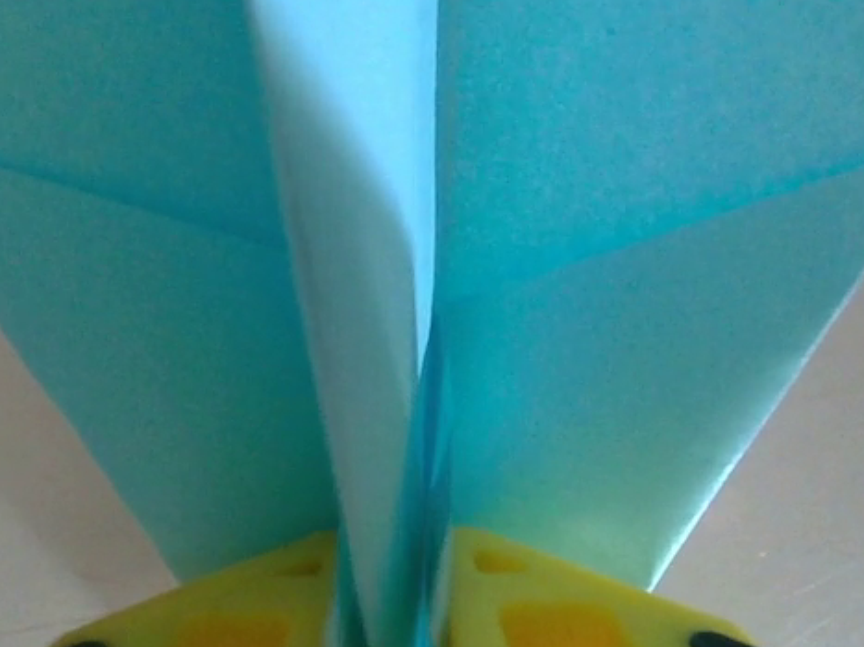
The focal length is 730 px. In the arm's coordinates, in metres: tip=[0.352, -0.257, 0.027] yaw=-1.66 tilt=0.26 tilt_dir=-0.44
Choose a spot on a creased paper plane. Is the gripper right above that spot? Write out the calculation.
Creased paper plane: at (607, 128)
Spot straight below the gripper: (397, 563)
Offset right in the picture ≈ 0.026 m
Offset up in the picture ≈ 0.054 m
Picture right, in the arm's axes = (cos(yaw), sin(yaw)) = (cos(-1.66), sin(-1.66)) = (-0.089, -0.996)
Picture up, in the arm's axes = (-sin(yaw), cos(yaw)) = (0.996, -0.089)
Move = offset right × picture right + offset up × picture up = 0.026 × (-0.089, -0.996) + 0.054 × (0.996, -0.089) = (0.051, -0.031) m
Target = tip + move = (0.352, -0.257) + (0.051, -0.031) = (0.403, -0.288) m
Length of the move = √(0.051² + (-0.031)²) = 0.060 m
Lined up (within 0.02 m)? 0.060 ≥ 0.02, so no
